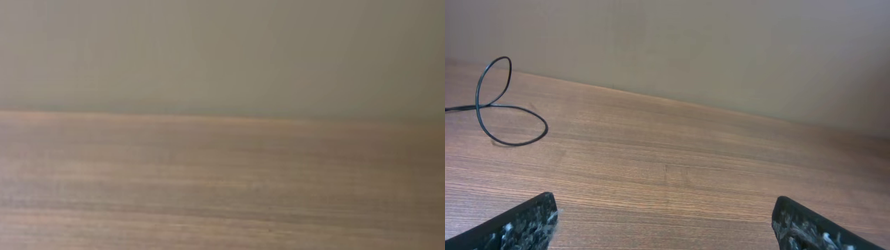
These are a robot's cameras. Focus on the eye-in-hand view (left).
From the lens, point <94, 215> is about 17.8 in away.
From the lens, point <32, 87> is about 27.6 in away.
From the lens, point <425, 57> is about 22.6 in away.
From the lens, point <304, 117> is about 25.2 in away.
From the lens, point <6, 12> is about 26.0 in away.
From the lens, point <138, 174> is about 20.5 in away.
